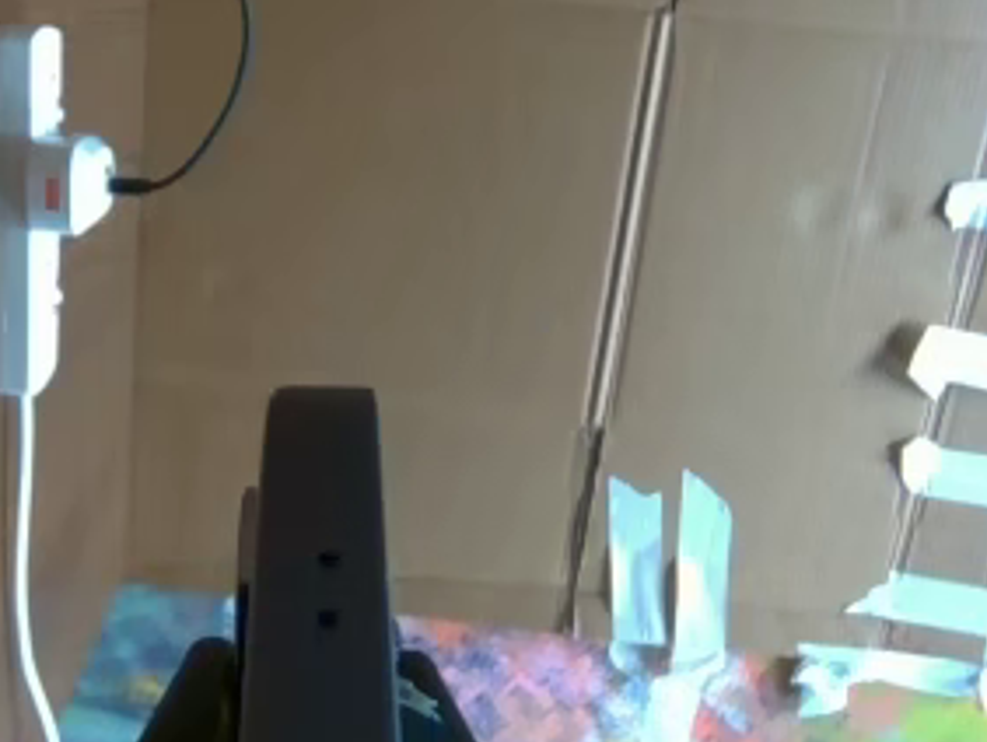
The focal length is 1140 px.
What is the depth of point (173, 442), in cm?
108.4
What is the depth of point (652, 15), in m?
0.944
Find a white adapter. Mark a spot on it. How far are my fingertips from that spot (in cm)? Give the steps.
Where the fingertips would meet: pixel (317, 695), depth ≈ 9.5 cm
White adapter: pixel (50, 169), depth ≈ 59.3 cm
Ahead = object depth - fingertip depth = 59.3 - 9.5 = 49.8 cm
Right of the fingertips ≈ -14.4 cm
Down from the fingertips ≈ -9.8 cm
Straight-line distance = √(ahead² + right² + down²) = √(49.8² + (-14.4)² + (-9.8)²) = 52.8 cm
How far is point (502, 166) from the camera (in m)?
0.987
